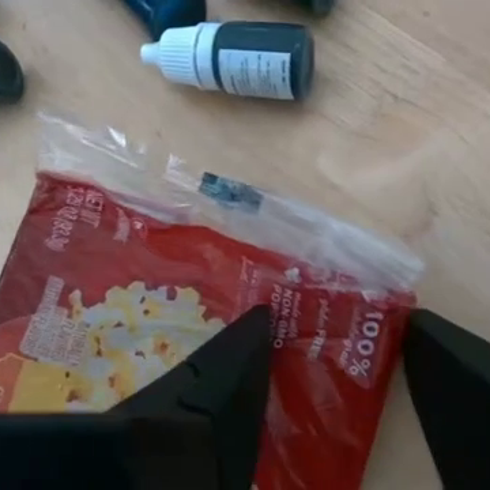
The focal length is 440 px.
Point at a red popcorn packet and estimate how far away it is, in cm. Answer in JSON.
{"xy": [149, 256], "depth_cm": 9.8}
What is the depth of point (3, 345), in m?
0.095
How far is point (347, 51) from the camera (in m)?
0.109
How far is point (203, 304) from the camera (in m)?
0.096
